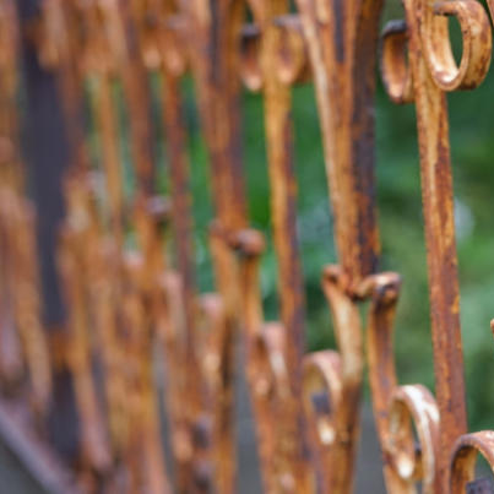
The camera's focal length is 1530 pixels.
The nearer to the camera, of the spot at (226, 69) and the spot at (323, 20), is the spot at (323, 20).
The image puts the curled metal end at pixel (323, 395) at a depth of 94.1 cm.
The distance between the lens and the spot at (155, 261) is 123.4 cm.
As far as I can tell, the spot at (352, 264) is 87.7 cm from the camera.
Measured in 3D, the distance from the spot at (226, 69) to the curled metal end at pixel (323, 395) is 22.9 cm.
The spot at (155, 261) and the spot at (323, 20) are 42.7 cm apart.
